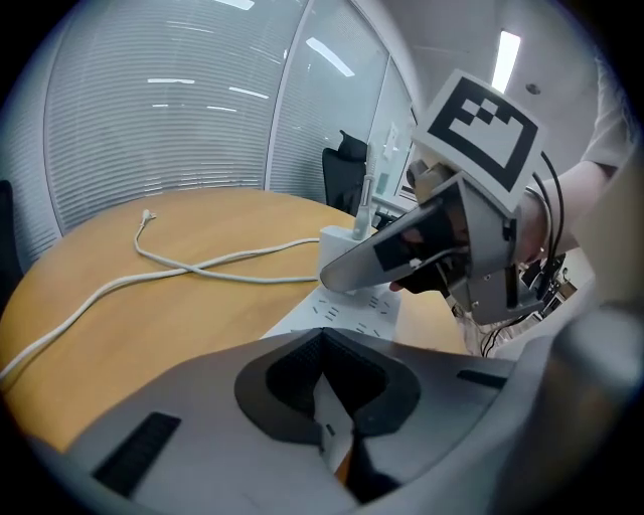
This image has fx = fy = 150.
Q1. which is deeper the spot at x=201, y=177 or the spot at x=272, y=322
A1. the spot at x=201, y=177

Q2. Can you measure the power strip at x=354, y=314 to the charger at x=340, y=241?
A2. 7.0 cm

Q3. Depth estimate for the charger at x=340, y=241, please.
A3. 13.5 cm

Q4. How far is the power strip at x=354, y=314 from me, looking through this camera?
A4. 13.7 cm

Q5. Depth to the spot at x=349, y=137, please.
A5. 83.3 cm

